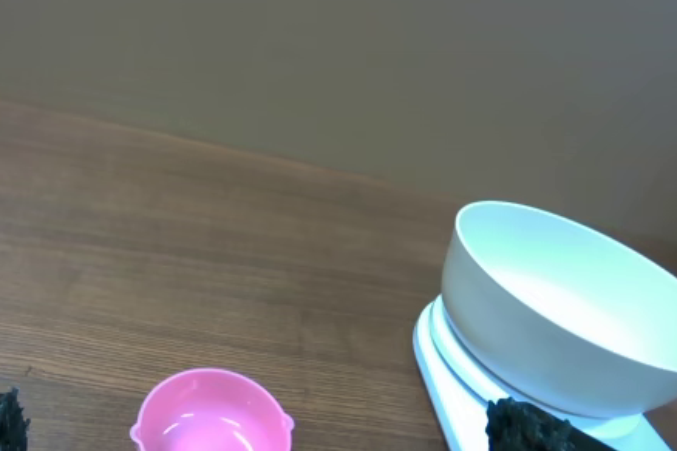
<question>to avoid bumping into the bowl at <598, 314>, should the gripper go left or right?</question>
<answer>left</answer>
<question>Looking from the gripper camera, is the scale at <461, 383> or the pink scoop at <210, 433> the one farther from the fingertips?</question>
<answer>scale</answer>
<question>For moving the bowl at <598, 314> to the scale at <461, 383>, state the direction in the image: up or down.</question>
<answer>down</answer>
